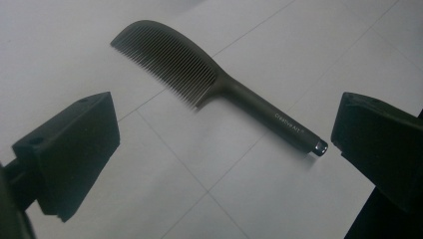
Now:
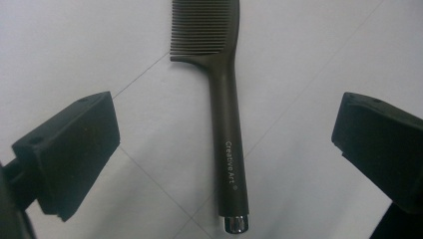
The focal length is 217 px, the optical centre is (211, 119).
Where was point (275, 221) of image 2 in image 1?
[275, 202]
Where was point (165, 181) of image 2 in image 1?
[188, 161]
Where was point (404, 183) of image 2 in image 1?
on the gripper
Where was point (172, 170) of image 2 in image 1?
[194, 153]
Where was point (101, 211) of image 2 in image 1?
[138, 179]
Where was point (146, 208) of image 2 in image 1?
[172, 181]
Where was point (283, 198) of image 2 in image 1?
[282, 184]
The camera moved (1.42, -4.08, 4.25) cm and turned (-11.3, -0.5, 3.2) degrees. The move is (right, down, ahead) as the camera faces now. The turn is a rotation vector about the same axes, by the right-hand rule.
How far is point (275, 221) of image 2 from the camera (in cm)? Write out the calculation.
In image 1: (275, 202)
Lens distortion: small
With the camera's turn undone = (275, 202) rotated by (11.3, 0.5, -3.2) degrees = (277, 153)
Parallax in y = 153 - 221 = -68 px
Pixels from centre = 153 - 119 = 34 px
Depth = (focal length × move down - pixels from centre × move ahead) / parallax = (217 × (-4.08) - 34 × 4.25) / (-68) = (-885.36 - 144.5) / (-68) = -1029.86 / (-68) = 15.1 cm
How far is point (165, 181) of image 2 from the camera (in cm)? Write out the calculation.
In image 1: (188, 161)
Lens distortion: small
With the camera's turn undone = (188, 161) rotated by (11.3, 0.5, -3.2) degrees = (191, 119)
Parallax in y = 119 - 181 = -62 px
Pixels from centre = 119 - 119 = 0 px
Depth = (focal length × move down - pixels from centre × move ahead) / parallax = (217 × (-4.08) - 0 × 4.25) / (-62) = (-885.36 - 0) / (-62) = -885.36 / (-62) = 14.3 cm
